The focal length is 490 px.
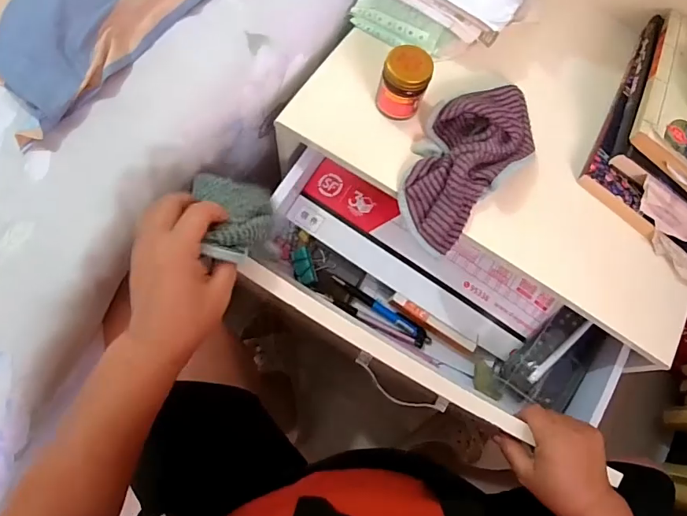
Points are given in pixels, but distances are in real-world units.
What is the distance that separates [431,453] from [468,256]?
41.7cm

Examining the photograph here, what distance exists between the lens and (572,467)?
1.138ft

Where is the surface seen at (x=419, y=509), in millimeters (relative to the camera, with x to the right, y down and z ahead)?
(55, 194, 333)

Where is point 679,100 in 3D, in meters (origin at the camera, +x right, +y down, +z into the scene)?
(0.346, -0.161, 0.392)

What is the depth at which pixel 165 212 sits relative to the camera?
336mm

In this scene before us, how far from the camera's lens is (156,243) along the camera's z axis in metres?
0.33

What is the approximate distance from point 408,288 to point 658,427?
792 mm

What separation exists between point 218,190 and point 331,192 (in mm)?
156

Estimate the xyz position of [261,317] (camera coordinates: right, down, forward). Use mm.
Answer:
(-150, 108, 867)

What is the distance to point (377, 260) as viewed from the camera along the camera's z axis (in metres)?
0.52

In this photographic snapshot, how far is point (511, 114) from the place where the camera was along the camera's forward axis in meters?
0.43

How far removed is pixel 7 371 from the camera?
350mm

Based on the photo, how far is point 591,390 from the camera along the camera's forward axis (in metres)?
0.49

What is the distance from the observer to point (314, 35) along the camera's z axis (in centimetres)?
46.6

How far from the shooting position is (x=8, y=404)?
0.34 metres
